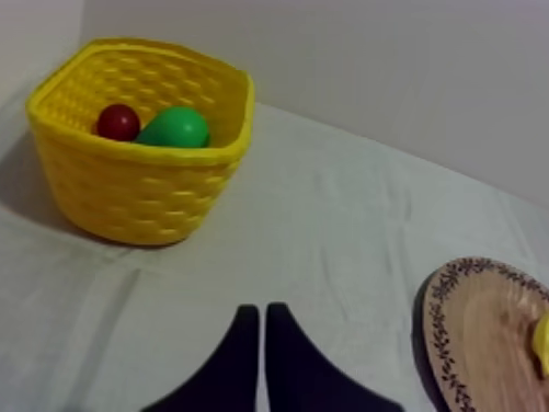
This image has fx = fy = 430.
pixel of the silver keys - Silver keys not found
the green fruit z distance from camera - 41.7 centimeters
